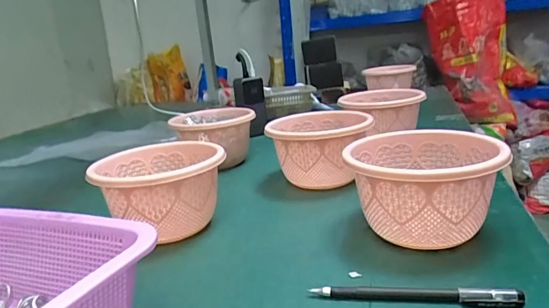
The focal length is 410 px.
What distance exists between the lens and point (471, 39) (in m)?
2.360

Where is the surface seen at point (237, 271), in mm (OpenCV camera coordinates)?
(-34, 108, 382)

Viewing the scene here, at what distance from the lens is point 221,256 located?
407mm

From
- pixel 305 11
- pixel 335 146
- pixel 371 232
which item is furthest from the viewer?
pixel 305 11

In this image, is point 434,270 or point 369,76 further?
point 369,76

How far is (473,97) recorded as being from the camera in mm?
2413

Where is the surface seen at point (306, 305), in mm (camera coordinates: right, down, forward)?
(25, 120, 327)

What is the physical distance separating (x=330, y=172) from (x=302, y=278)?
7.85 inches

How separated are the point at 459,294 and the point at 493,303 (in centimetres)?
2.3

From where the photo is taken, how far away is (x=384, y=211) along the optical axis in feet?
1.226

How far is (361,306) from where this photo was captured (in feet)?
1.040

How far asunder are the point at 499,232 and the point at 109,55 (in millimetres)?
2264

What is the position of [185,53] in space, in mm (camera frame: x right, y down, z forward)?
(-477, -537, 2207)

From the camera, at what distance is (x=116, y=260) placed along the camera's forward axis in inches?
10.06

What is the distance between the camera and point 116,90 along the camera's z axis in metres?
2.377

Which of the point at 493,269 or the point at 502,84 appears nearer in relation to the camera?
the point at 493,269

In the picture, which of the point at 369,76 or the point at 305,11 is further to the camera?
the point at 369,76

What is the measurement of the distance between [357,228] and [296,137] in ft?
0.462

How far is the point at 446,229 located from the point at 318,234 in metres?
0.127

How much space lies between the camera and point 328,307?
1.056 feet

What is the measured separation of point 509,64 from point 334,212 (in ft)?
7.892

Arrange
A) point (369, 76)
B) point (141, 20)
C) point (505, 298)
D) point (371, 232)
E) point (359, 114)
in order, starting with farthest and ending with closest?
point (141, 20)
point (369, 76)
point (359, 114)
point (371, 232)
point (505, 298)

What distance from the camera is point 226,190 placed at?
57.5cm
